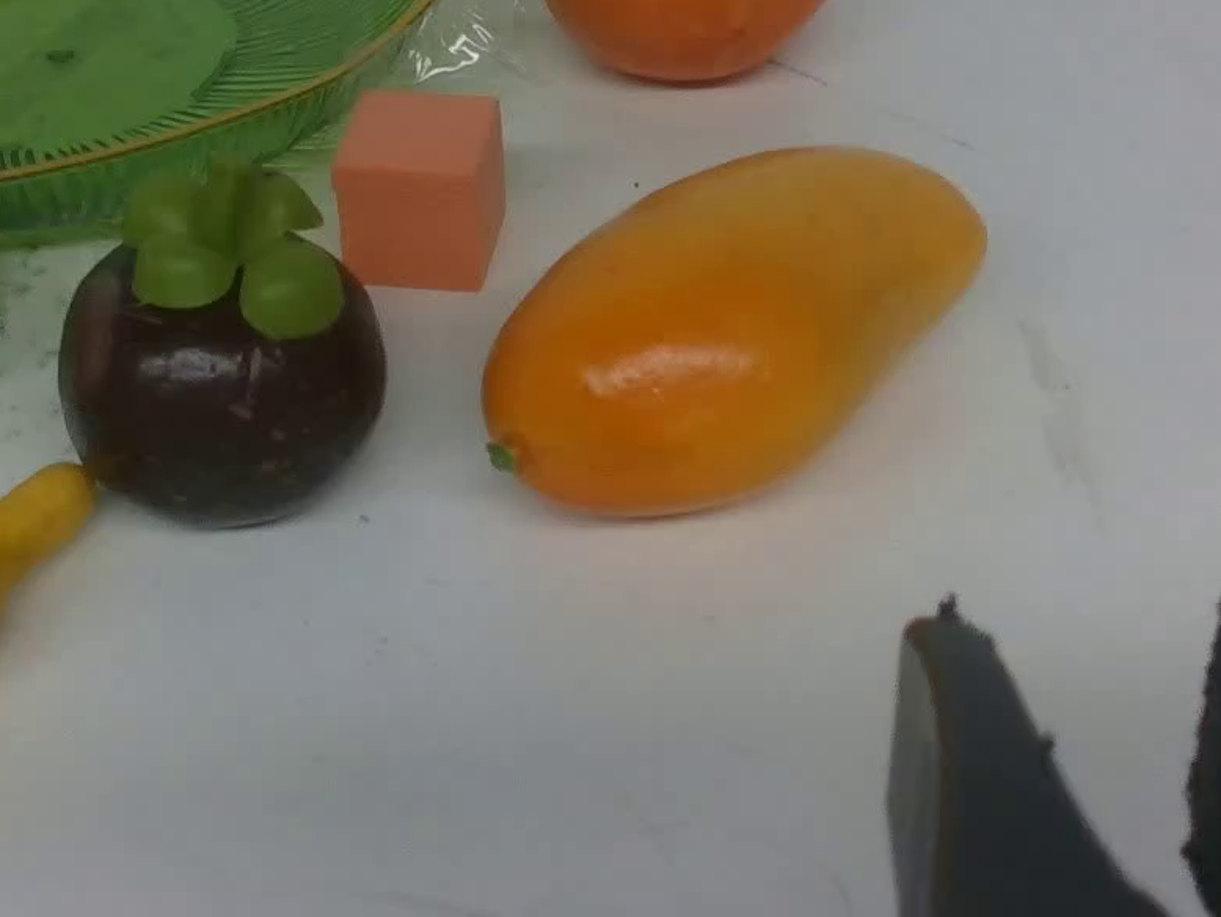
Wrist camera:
Query: From the camera, how far is the mango? Measure in inches. A rough figure will do.
Result: 11
Query: Measured side to side, is the mango larger than 1 inch?
Result: Yep
